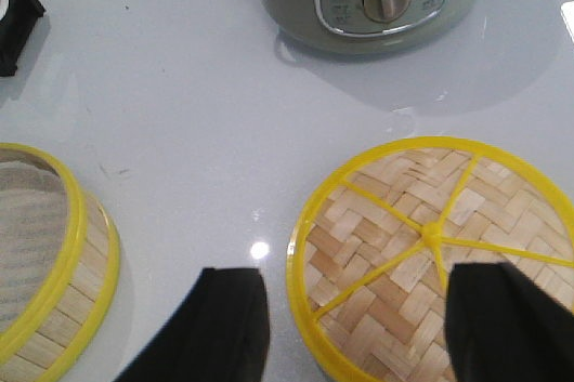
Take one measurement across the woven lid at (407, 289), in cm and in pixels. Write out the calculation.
Physical size ≈ 22.0 cm
Endpoints: (317, 359), (548, 181)
Size in pixels = √((548 − 317)² + (359 − 181)²) = 292 px
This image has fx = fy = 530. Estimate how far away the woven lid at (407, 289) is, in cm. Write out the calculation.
Distance from the camera = focal length × physical size ÷ size in pixels = 530 × 22.0 ÷ 292 = 39.9 cm
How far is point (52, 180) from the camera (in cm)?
45.8
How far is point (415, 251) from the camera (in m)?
0.377
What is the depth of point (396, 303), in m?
0.362
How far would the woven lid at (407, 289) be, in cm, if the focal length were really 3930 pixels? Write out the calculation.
Distance from the camera = focal length × physical size ÷ size in pixels = 3930 × 22.0 ÷ 292 = 296.1 cm
